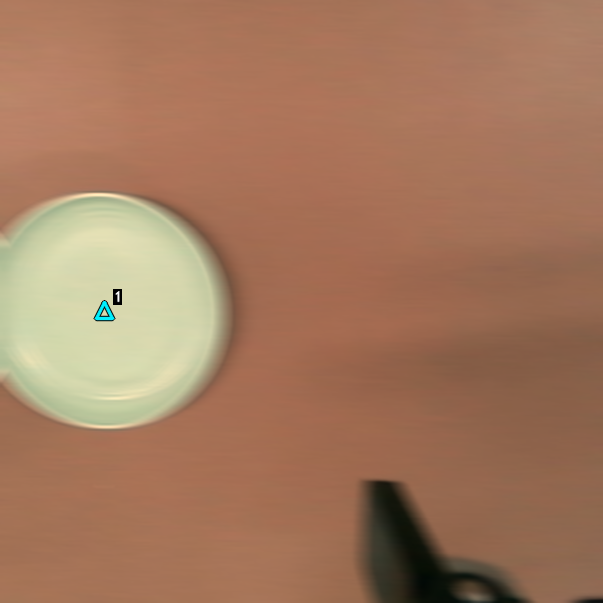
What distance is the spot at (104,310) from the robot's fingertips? About 40.3 cm
